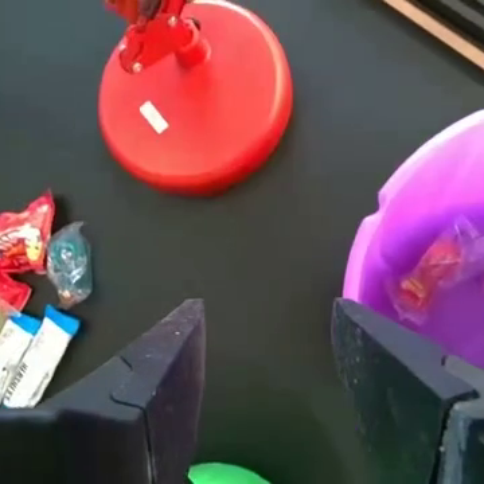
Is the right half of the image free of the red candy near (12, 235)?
yes
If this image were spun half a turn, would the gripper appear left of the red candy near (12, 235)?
yes
